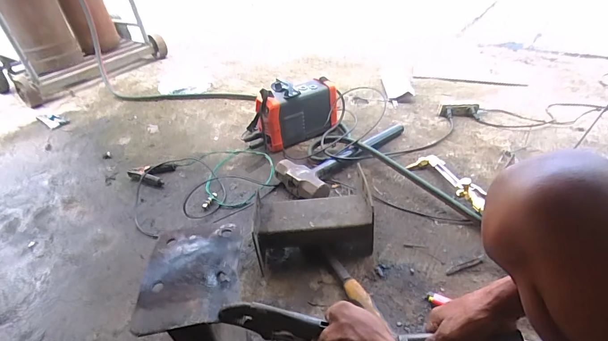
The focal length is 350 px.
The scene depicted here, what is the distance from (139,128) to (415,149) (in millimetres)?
942

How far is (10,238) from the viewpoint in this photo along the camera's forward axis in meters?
0.877

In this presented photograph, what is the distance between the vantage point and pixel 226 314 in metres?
0.406

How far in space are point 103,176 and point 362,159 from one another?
755 millimetres

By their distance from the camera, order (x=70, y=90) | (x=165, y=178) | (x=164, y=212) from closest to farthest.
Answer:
(x=164, y=212)
(x=165, y=178)
(x=70, y=90)

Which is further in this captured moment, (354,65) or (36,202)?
(354,65)

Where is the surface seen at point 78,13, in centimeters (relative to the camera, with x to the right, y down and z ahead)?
(-94.3, -65.8, 147.9)

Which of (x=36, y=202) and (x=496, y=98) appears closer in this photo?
(x=36, y=202)

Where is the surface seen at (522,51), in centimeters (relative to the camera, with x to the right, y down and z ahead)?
(114.0, -62.3, 184.5)

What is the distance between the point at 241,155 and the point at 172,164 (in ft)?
0.648

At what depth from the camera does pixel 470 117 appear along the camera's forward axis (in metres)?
1.152

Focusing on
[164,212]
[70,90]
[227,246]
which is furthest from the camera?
[70,90]

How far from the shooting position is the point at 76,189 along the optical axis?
100.7 centimetres

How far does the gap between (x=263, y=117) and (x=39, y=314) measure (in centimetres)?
67.8

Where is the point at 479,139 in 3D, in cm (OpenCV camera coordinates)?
(50.3, -8.9, 101.5)

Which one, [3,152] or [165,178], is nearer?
[165,178]

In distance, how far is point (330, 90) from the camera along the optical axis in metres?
1.046

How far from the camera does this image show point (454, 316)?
17.55 inches

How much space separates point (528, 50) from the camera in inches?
73.98

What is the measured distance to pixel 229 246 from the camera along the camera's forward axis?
0.494 meters

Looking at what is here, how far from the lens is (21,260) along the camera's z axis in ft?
2.690

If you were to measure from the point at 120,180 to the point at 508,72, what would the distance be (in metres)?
1.638

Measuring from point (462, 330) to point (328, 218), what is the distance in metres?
0.326
